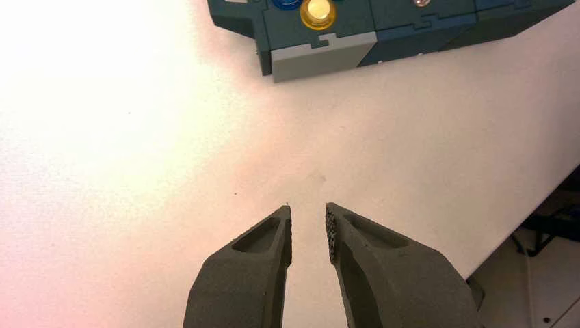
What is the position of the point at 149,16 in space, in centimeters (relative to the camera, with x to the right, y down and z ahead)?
(-16.7, -18.0, 35.1)

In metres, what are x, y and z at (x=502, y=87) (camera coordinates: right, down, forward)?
(0.270, -0.101, 0.372)

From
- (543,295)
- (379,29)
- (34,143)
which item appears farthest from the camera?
(543,295)

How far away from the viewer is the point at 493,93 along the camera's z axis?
0.372 m

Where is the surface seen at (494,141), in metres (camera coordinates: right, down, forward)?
(0.260, -0.031, 0.372)

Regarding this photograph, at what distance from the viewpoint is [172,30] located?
35.3cm

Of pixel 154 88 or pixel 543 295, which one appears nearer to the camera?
pixel 154 88

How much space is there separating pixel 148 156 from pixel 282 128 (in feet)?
0.536

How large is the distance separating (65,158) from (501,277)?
0.634 m

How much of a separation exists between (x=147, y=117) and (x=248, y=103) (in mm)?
121

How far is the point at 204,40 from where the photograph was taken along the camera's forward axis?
0.355 m

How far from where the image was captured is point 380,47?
29.8 cm

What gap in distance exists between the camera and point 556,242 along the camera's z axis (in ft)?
1.515

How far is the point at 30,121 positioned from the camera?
13.57 inches

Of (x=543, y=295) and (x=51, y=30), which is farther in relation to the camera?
(x=543, y=295)

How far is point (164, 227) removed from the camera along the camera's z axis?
1.157 ft

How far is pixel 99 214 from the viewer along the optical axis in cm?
34.9

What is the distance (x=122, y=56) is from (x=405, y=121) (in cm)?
35.1

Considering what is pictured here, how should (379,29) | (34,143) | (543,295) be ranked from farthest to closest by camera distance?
(543,295) → (34,143) → (379,29)

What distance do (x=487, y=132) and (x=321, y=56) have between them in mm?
243

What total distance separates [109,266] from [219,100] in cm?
23.8

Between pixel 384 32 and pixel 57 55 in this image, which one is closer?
pixel 384 32

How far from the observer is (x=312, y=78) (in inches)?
14.20
